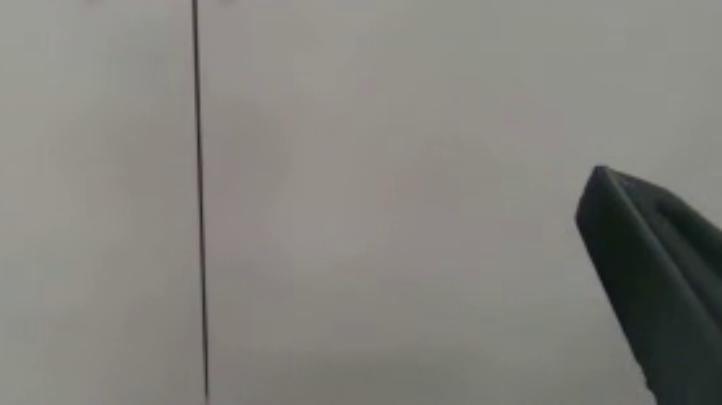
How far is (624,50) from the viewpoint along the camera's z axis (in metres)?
0.579

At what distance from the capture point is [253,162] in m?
0.588

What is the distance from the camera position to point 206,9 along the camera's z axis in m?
0.512

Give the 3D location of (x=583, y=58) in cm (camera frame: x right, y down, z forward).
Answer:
(13.7, -9.1, 57.8)

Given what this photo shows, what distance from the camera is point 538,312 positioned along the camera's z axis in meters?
0.727

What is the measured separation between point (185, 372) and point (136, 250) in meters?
0.148

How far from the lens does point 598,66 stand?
1.912ft

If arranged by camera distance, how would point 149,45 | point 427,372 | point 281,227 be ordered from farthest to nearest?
point 427,372, point 281,227, point 149,45

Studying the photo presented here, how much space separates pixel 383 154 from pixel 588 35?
0.148 m

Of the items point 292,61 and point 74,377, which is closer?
point 292,61

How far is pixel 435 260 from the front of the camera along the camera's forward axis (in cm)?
67.3

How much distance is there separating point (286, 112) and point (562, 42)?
17.8 cm

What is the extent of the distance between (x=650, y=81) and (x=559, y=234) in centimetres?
13.3

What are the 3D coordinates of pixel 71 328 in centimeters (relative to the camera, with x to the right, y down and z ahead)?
(-23.7, 10.3, 66.2)

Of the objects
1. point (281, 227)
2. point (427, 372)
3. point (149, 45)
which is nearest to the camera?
point (149, 45)

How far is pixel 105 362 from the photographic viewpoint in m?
0.692

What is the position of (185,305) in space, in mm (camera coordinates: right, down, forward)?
(-140, 82, 661)

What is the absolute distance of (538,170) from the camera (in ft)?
2.067

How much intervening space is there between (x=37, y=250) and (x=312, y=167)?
0.708 feet

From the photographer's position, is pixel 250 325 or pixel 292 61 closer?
pixel 292 61

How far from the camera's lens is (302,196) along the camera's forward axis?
2.011ft

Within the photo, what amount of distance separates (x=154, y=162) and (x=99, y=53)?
0.089 m
